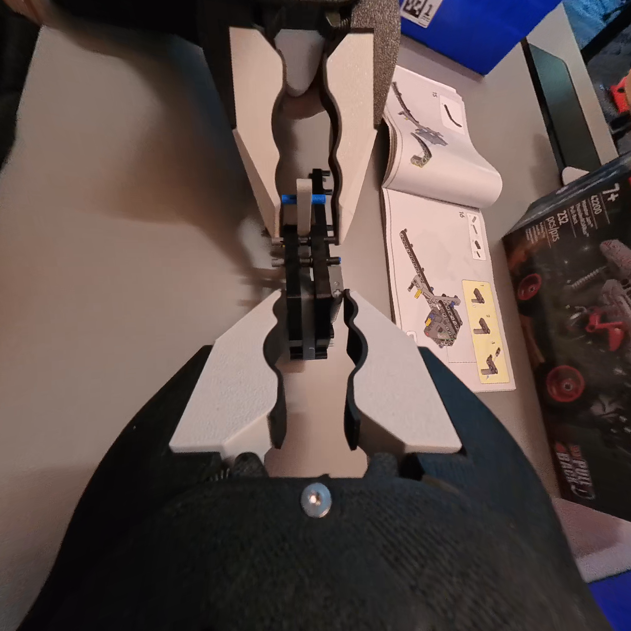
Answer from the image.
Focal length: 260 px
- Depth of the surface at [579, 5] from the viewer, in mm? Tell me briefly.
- The camera is separated from the surface at [579, 5] by 2501 millimetres.
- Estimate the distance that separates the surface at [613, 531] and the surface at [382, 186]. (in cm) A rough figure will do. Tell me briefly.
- A string stretched from the surface at [613, 531] to the surface at [382, 186] would measure 39 centimetres.
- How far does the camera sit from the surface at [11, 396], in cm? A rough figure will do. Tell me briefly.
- In this image, the depth of the surface at [11, 396] is roughly 14 centimetres.
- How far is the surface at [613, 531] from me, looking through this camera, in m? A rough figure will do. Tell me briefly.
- The surface at [613, 531] appears at a camera distance of 0.25 metres.
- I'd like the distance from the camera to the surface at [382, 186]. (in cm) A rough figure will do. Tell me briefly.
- Along the camera's viewing axis, the surface at [382, 186] is 26 centimetres out.
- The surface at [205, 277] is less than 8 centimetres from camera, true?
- no
